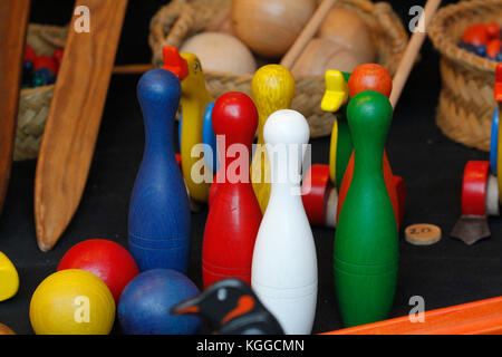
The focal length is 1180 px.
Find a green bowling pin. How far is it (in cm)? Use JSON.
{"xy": [367, 220], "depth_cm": 92.7}
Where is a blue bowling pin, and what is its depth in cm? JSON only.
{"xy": [160, 183], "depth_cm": 97.8}
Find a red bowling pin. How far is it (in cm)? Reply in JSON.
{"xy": [231, 195], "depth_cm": 94.2}
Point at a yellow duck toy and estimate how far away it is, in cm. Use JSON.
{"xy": [191, 118], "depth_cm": 115.4}
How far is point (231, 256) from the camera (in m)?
0.941
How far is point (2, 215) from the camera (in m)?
1.188
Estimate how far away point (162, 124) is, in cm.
97.7
